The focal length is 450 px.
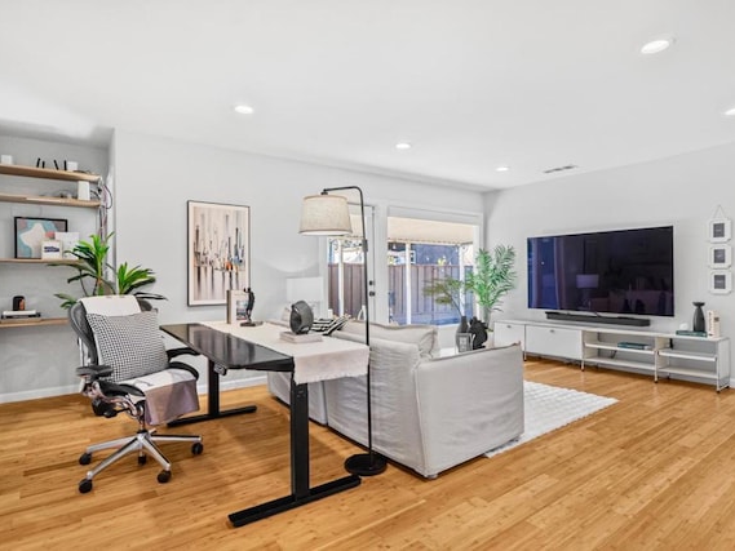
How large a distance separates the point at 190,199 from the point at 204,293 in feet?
3.05

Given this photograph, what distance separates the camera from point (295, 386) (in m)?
2.22

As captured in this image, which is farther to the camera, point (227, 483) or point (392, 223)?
point (392, 223)

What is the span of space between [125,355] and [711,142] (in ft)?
18.1

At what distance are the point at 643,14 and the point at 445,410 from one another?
2.31 meters

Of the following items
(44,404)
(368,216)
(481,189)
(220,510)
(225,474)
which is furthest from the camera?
(481,189)

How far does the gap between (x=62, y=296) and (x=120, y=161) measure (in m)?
1.28

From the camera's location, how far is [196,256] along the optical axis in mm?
4367

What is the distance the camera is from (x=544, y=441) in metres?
3.05

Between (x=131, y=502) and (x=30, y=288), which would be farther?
(x=30, y=288)

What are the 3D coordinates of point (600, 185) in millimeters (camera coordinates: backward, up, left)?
(-5584, 1134, -2915)

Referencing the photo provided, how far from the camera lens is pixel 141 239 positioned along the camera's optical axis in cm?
410

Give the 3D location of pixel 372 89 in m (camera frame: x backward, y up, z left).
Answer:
(-3.16, 1.32, -0.04)

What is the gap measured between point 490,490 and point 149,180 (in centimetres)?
380

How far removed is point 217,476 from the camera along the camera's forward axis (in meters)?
2.57

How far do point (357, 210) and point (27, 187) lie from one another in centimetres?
336

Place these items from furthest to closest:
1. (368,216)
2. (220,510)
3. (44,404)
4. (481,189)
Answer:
1. (481,189)
2. (368,216)
3. (44,404)
4. (220,510)

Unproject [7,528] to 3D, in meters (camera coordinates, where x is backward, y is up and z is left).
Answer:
(-2.06, -1.16, 1.65)

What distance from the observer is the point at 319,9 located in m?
2.21

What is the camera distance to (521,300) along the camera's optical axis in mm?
6502

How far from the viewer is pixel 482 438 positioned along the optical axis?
108 inches

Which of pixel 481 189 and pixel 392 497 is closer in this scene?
pixel 392 497

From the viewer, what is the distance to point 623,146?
4543 millimetres
